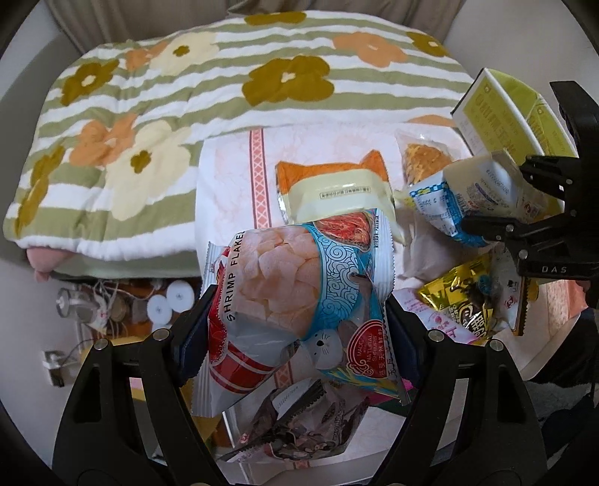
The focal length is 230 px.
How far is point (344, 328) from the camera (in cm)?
8.2
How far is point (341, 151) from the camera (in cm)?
26.1
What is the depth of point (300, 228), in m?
0.104
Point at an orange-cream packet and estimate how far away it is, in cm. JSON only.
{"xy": [333, 190], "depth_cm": 19.2}
